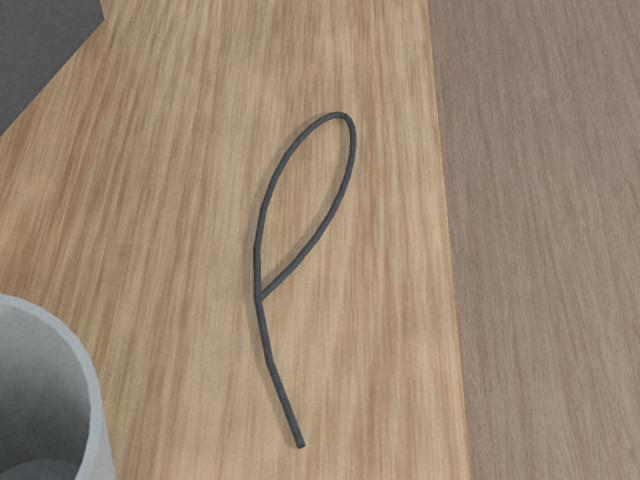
How far is the point at 265,209 from where the picture was taken? Answer in inches. Roughly is fine.
Answer: 15 in
At what distance from the camera does the point at 305,162 appear? Answer in inches. Roughly is fine.
Answer: 16 in
For this image, determine the depth of the point at 103,379. Answer in inches. Roughly is fine.
Answer: 13 in
Between the point at 103,379 and the point at 527,49, how far is it? Answer in inches. Roughly is fine.
Answer: 56 in
How do the point at 48,383 and the point at 257,284 compare, which is closer to the camera?
Answer: the point at 48,383
dist the point at 305,162 to the point at 69,429? Answer in inches. Roughly is fine.
Answer: 7 in
